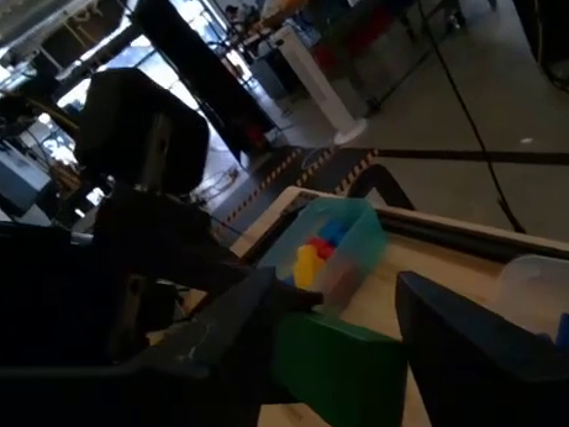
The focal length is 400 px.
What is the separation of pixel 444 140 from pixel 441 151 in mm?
101

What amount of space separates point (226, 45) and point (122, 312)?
443.8cm

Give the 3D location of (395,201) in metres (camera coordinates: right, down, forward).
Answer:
(0.172, -0.018, 0.610)

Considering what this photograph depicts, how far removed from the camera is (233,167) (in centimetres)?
398.0

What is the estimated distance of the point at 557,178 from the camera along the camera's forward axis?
1.477 meters

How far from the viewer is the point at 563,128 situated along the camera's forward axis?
1.644m

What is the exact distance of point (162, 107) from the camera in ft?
0.552

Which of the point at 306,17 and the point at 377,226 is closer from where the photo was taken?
the point at 377,226

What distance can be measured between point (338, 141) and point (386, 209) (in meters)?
2.565

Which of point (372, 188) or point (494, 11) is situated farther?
point (494, 11)

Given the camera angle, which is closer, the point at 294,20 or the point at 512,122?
the point at 512,122

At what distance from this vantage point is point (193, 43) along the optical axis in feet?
12.392

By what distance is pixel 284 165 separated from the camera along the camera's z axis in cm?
336.9

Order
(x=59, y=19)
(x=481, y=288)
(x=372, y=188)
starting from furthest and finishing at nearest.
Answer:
1. (x=59, y=19)
2. (x=372, y=188)
3. (x=481, y=288)

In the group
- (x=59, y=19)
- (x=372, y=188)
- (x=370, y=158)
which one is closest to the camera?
(x=372, y=188)

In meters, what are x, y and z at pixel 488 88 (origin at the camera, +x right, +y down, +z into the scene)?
(1.188, -0.731, 2.267)

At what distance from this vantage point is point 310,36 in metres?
3.100

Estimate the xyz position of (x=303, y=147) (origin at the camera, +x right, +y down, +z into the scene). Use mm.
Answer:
(162, -565, 3425)

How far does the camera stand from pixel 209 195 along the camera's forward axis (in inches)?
151.31

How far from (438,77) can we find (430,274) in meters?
2.736

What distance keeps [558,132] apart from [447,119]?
712 millimetres

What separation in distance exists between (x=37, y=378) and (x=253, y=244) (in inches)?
28.36

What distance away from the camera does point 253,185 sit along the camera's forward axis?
3.482 m
